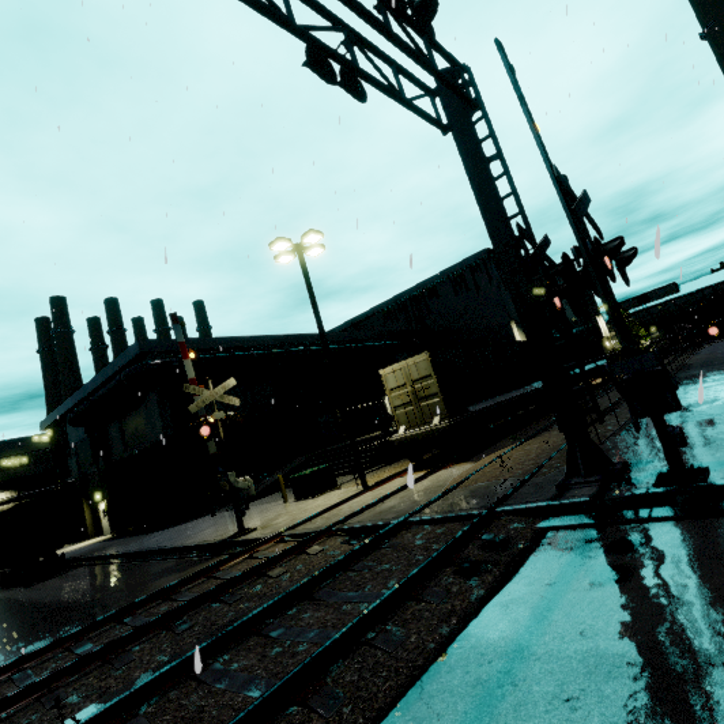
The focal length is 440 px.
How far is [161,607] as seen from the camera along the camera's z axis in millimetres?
9360

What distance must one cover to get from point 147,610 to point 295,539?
3.50m

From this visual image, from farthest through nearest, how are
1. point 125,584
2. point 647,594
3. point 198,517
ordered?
point 198,517
point 125,584
point 647,594

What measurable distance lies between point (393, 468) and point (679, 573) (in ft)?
55.1

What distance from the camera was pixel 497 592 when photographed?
5.37 m

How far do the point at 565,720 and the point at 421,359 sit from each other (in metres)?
13.6

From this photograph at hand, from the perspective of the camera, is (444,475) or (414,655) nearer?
(414,655)

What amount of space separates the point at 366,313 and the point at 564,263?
4759 cm

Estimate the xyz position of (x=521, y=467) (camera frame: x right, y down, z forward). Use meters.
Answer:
(4.02, 2.61, 10.77)

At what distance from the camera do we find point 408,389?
55.3 ft

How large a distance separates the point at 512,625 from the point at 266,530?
34.8ft

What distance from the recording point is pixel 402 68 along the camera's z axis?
8471 mm

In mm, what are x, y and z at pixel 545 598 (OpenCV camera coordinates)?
(2061, 2628, 4874)

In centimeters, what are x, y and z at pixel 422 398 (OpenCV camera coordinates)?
(236, 135, 1656)

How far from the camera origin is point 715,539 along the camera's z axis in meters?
4.88

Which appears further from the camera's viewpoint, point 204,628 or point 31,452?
point 31,452

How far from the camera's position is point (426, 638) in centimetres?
478

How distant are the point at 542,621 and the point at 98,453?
3558cm

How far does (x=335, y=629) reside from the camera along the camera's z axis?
5631mm

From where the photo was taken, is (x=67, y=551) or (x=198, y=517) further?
(x=67, y=551)

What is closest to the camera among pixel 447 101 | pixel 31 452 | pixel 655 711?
pixel 655 711

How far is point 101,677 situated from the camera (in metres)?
6.67

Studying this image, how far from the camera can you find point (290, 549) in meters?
9.83
